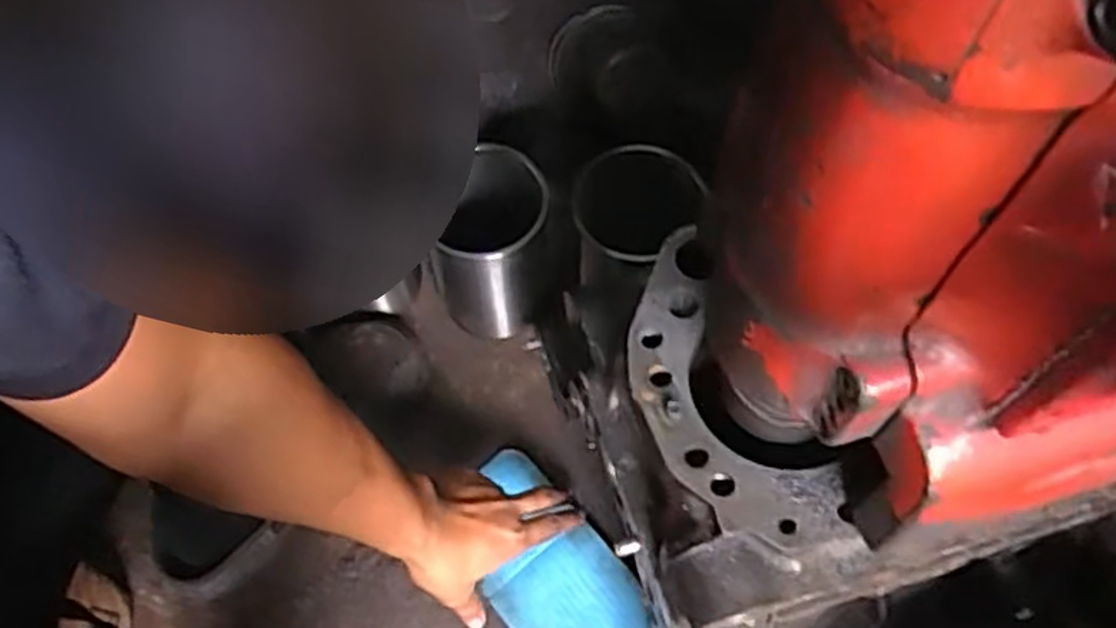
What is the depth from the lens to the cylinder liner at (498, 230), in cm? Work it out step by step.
Edge pixels: (525, 155), (467, 331)
Real size across the line of sight ≈ 16.0 cm
Size in the image = sqrt((525 - 467)^2 + (331 - 155)^2) = 185 px
Focal length ≈ 900 px
Distance = focal length * real size / size in the image = 900 * 16.0 / 185 = 77.8 cm
